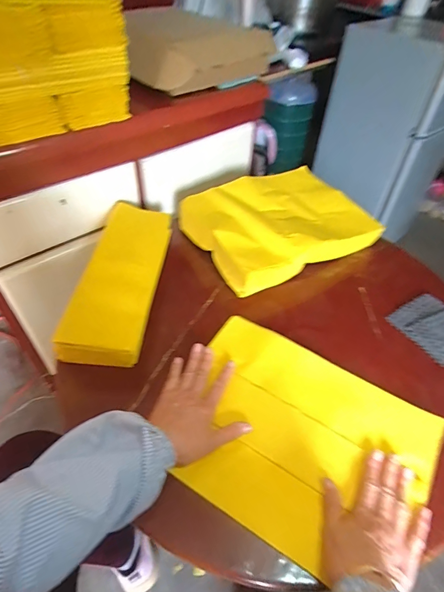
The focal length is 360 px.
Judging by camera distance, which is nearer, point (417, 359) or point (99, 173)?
point (417, 359)

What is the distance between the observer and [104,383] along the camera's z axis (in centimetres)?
106.7

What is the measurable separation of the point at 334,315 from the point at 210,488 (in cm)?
38.1

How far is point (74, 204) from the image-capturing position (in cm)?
72.0

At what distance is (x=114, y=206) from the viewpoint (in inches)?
30.41

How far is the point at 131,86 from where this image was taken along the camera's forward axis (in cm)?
66.3

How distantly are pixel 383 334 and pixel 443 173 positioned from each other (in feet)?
5.748

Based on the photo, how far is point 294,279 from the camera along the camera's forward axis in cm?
74.0

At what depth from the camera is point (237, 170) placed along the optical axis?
96.3 centimetres

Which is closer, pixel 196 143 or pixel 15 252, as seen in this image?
pixel 15 252

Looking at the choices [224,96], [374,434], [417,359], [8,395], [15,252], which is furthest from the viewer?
[8,395]

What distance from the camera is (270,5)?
3.782 ft

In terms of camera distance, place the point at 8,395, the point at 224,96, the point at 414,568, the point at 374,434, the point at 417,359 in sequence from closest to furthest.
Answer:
1. the point at 414,568
2. the point at 374,434
3. the point at 417,359
4. the point at 224,96
5. the point at 8,395

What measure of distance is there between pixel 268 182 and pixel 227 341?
43.6 cm

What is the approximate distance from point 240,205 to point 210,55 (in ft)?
0.973

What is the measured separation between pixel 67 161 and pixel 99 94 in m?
0.130

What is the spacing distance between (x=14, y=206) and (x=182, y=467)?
53.6 centimetres

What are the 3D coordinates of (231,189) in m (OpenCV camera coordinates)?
(0.020, -0.235, 0.785)

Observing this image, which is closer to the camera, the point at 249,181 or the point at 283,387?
the point at 283,387

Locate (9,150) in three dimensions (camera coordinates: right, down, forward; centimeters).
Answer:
(-34.9, -23.9, 58.8)

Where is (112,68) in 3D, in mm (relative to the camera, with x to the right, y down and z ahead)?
(-188, -389, 611)

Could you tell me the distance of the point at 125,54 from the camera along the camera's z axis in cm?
62.0

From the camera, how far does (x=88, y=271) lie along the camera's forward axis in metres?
0.618
